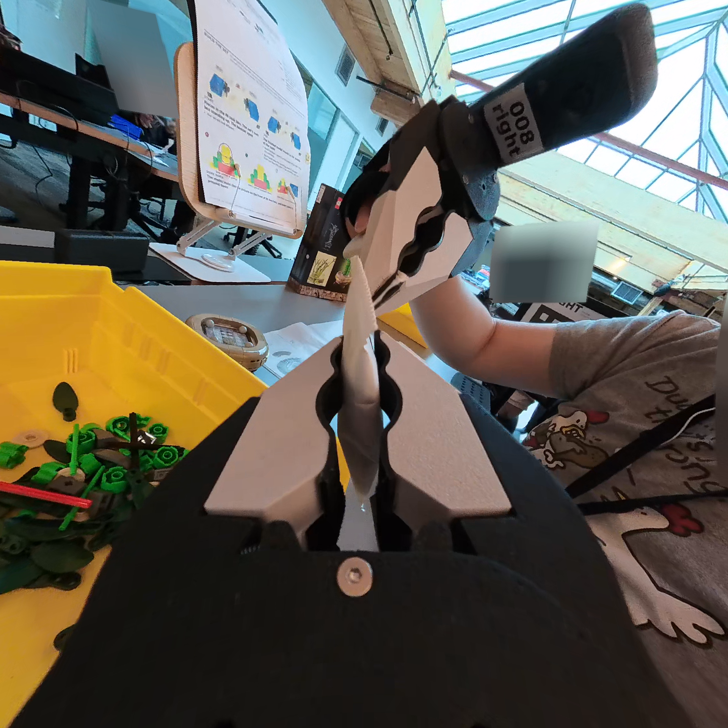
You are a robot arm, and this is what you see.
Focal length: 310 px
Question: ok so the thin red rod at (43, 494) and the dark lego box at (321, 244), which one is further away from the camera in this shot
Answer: The dark lego box

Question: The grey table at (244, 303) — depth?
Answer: Approx. 59 centimeters

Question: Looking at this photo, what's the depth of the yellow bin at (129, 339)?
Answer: Approx. 27 centimeters

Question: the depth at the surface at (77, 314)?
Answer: Approx. 27 centimeters

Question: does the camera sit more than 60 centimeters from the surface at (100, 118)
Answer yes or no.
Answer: Yes

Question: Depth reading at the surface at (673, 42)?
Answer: Approx. 452 centimeters

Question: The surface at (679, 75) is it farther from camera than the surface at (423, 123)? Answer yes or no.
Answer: Yes

